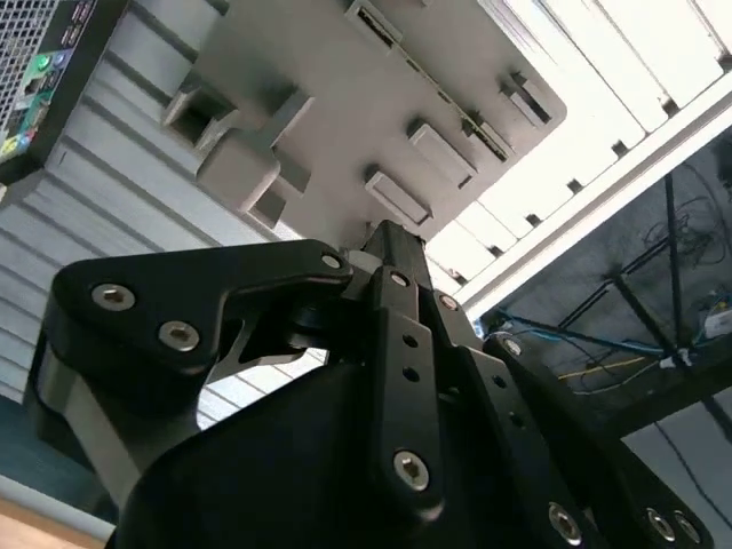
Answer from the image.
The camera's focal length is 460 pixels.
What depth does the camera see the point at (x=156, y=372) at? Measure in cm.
7 centimeters, roughly.

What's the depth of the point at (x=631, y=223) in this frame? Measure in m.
Roughly 1.25 meters.

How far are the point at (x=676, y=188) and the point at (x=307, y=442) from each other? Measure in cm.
My estimate is 142 centimeters.

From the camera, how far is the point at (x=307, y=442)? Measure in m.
It's about 0.07 meters away.

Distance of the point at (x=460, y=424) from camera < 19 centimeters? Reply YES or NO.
YES

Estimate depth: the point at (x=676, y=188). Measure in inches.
About 47 inches.

